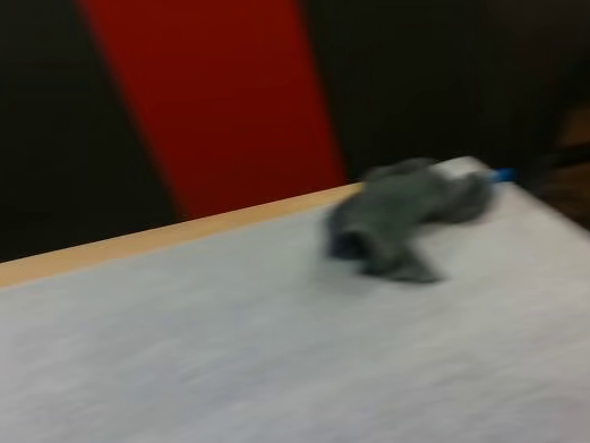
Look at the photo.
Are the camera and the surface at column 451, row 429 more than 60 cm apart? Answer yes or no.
no
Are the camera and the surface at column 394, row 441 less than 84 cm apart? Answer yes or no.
yes
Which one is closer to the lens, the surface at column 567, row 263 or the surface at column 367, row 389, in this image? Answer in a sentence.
The surface at column 367, row 389 sits closer.
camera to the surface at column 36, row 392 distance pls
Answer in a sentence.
The depth is 39.5 cm.
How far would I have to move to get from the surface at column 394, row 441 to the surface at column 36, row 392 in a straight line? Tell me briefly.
About 20.4 cm apart.
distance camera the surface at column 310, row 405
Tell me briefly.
39.7 cm from the camera.
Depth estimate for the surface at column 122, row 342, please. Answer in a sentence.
The surface at column 122, row 342 sits about 43.1 cm away.
